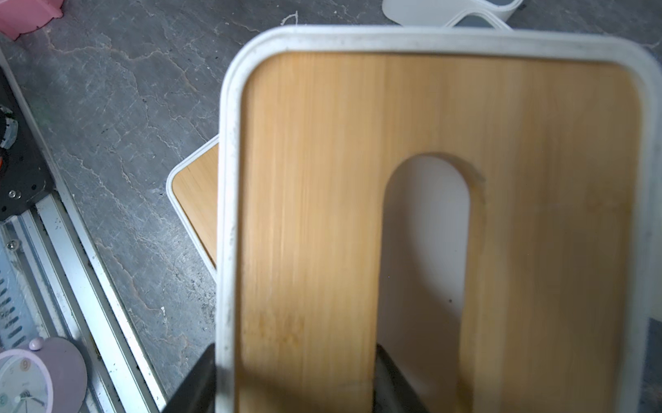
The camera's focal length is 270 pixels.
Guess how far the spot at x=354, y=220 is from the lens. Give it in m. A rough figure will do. Roughly 0.08 metres.
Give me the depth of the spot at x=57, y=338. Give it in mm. Roughly 249 millimetres.
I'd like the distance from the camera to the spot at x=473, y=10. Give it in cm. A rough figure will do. Roughly 27 centimetres.
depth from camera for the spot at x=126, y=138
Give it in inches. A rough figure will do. Roughly 12 inches.
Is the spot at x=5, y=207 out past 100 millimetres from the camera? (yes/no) Yes.
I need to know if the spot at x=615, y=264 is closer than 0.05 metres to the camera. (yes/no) No.
